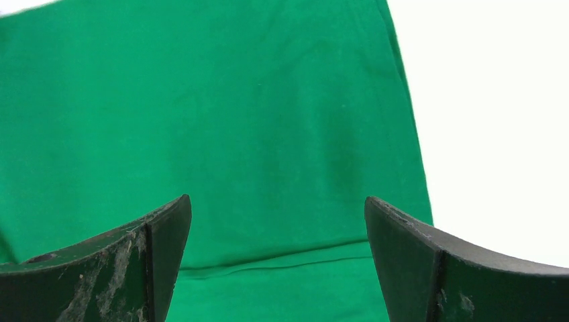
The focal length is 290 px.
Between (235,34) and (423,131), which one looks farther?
(235,34)

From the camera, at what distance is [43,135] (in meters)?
0.287

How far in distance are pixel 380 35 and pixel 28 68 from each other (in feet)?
1.099

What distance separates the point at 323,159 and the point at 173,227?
0.139 metres

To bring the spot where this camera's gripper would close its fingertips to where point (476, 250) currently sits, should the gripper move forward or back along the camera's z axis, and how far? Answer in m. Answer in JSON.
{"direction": "back", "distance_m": 0.067}

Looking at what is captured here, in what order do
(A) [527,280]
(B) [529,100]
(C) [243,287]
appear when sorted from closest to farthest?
(A) [527,280] < (B) [529,100] < (C) [243,287]

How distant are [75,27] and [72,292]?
302mm

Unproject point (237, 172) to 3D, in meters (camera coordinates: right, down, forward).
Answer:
(-0.040, 0.008, 0.249)

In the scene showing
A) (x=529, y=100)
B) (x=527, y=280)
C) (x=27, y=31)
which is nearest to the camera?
(x=527, y=280)

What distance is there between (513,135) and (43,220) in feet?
1.401

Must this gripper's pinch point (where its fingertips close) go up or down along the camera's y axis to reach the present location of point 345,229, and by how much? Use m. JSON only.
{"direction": "down", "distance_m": 0.033}

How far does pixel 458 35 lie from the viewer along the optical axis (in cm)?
20.9

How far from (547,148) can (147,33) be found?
1.089 feet

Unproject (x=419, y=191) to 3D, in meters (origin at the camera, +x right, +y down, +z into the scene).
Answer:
(0.103, 0.022, 0.221)

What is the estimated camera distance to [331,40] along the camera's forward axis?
227mm

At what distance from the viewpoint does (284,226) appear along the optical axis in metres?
0.244

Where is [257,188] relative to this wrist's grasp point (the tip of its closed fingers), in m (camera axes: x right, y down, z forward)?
(-0.019, 0.001, 0.098)

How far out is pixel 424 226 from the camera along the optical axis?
0.339 feet

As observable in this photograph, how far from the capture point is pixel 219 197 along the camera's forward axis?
0.833ft

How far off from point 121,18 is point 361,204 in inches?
10.59

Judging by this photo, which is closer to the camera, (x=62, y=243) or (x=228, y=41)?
(x=228, y=41)

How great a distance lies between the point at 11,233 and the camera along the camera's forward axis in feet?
0.991

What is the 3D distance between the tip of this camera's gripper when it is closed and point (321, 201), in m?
0.094

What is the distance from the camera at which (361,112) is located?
22.6 cm

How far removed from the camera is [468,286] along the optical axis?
0.068 meters

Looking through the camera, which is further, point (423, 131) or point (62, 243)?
point (62, 243)

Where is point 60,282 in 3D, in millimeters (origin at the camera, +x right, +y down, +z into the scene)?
(-48, 25, 61)
